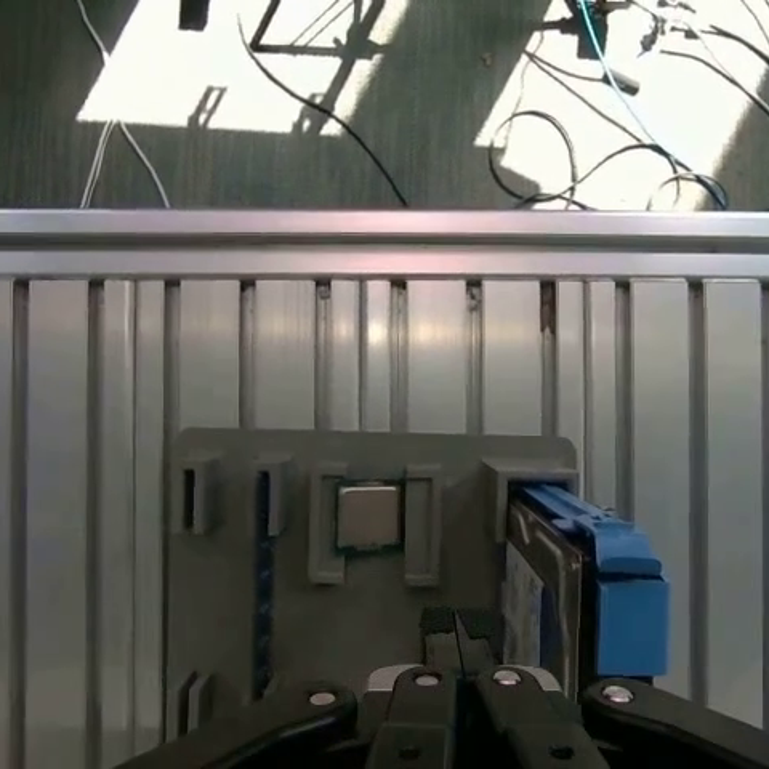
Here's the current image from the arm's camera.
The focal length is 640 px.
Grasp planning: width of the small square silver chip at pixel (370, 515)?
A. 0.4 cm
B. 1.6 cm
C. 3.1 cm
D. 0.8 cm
C
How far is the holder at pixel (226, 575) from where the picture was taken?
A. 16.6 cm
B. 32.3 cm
B
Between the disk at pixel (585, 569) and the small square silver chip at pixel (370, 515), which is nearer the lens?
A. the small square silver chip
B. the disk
B
